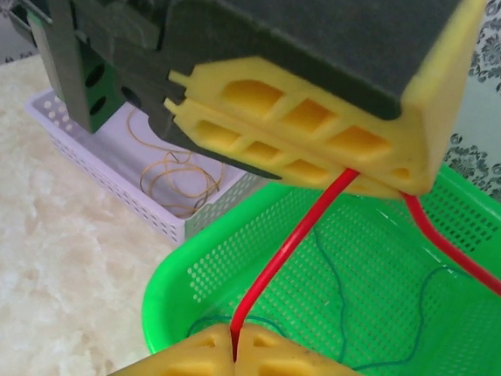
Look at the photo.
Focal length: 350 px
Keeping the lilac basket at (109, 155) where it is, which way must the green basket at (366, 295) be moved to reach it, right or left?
Left
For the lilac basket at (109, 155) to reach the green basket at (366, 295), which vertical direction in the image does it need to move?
Down
